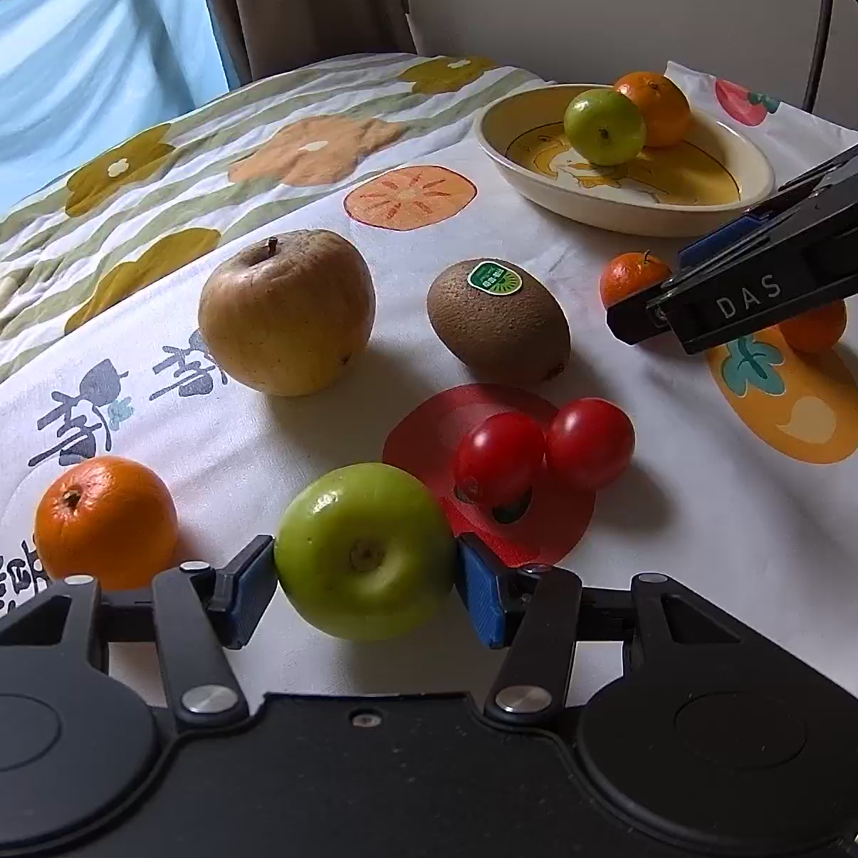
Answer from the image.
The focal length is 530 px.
> If the image were flipped so that left becomes right, which side of the kiwi would the green apple at (366,550) be on, left or right?
right
> Rejecting the object shown higher in the frame, which of the green apple at (366,550) or the big yellowish apple at (288,310) would be chosen?
the green apple
> If rows were numbered upward starting from the bottom edge, which of the big yellowish apple at (288,310) or the orange at (106,522) would be in a lower-numbered row?
the orange
> Would a robot be mistaken if it reported that the big yellowish apple at (288,310) appears right of the kiwi in the camera image?
yes
> If you pan a magnifier downward starting at the photo's top edge, which of the orange at (106,522) or the kiwi does it pass over first?
the kiwi
> Towing the green apple at (366,550) and the kiwi away from the lens together, is the kiwi the trailing one?
no
